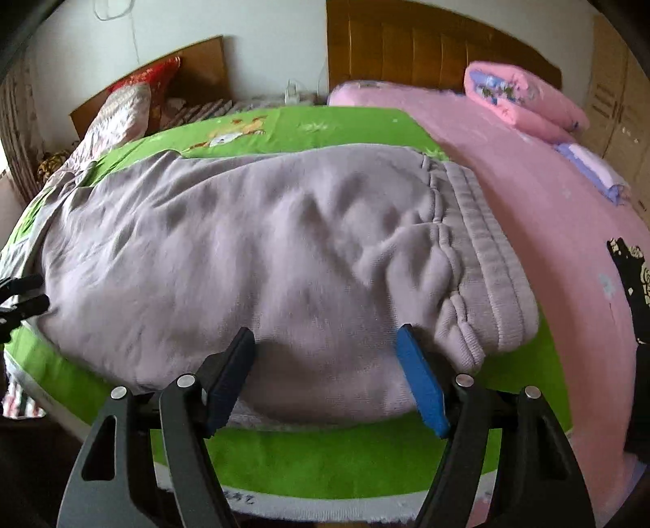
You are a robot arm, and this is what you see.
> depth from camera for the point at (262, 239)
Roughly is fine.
0.16 m
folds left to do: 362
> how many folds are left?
362 folds
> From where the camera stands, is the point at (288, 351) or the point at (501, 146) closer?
The point at (288, 351)
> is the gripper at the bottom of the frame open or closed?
open
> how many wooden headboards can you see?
two
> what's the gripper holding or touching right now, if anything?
It isn't clearly gripping anything, but its fingertips are right up against the grey folded fabric.
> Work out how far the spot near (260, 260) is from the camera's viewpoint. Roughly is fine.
0.15 m
